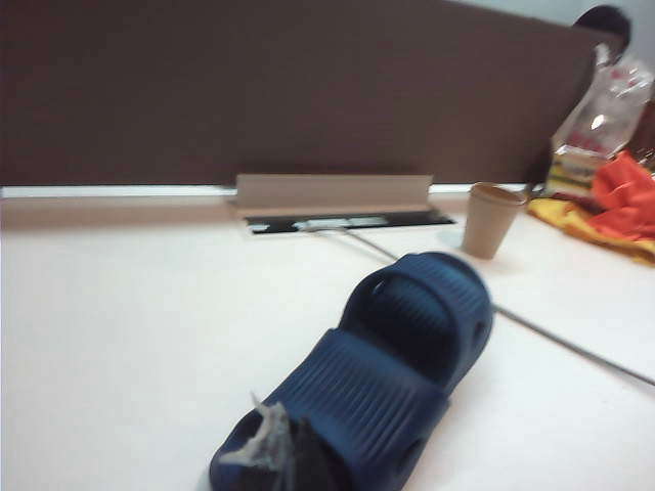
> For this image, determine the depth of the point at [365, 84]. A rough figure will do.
That's 74cm.
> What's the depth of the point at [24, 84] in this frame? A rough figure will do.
The point at [24, 84] sits about 56cm away.
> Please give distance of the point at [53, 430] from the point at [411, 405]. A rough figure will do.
It's about 26cm.
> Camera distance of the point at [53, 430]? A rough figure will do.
Close to 33cm.
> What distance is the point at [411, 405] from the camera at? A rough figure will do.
It's about 33cm away.
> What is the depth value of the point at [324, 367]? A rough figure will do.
Maybe 35cm.
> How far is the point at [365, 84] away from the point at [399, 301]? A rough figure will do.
Close to 47cm.
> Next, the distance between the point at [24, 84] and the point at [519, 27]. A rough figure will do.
I get 75cm.
